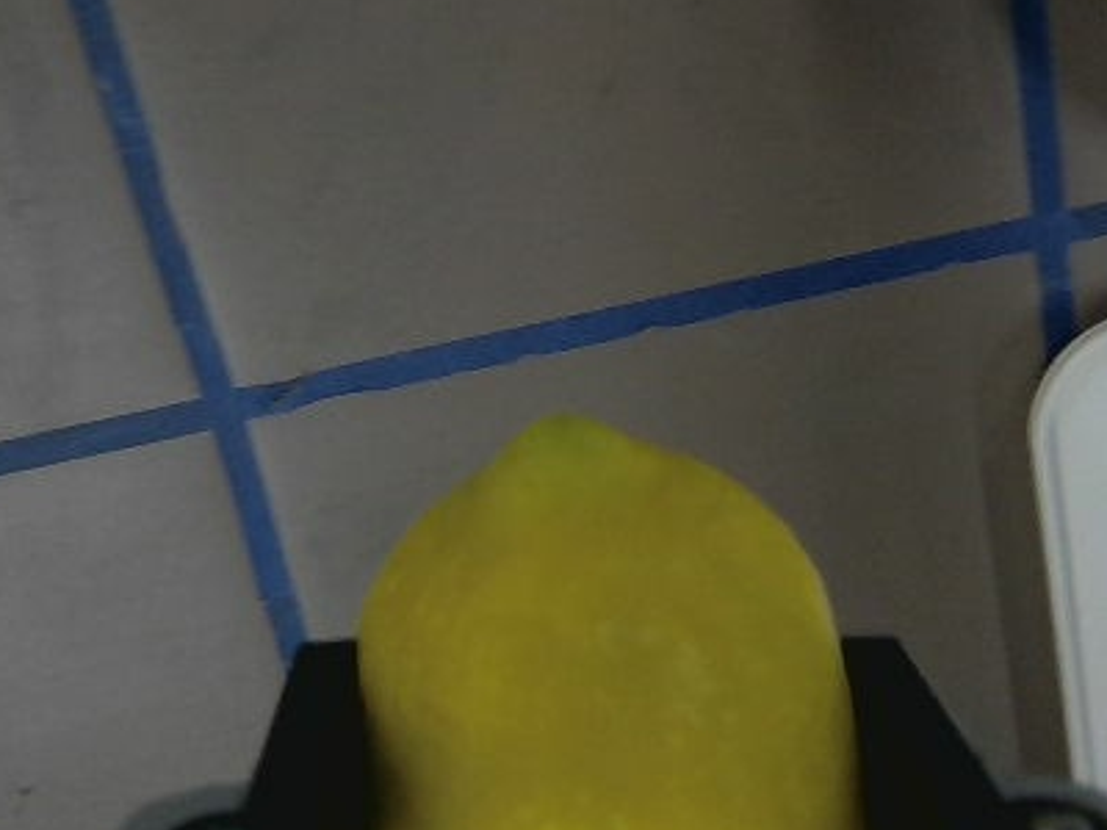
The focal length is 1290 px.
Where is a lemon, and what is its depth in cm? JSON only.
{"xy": [601, 679], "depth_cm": 12.5}
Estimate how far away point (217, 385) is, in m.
0.359
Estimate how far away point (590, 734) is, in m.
0.123
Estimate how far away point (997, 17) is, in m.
0.342
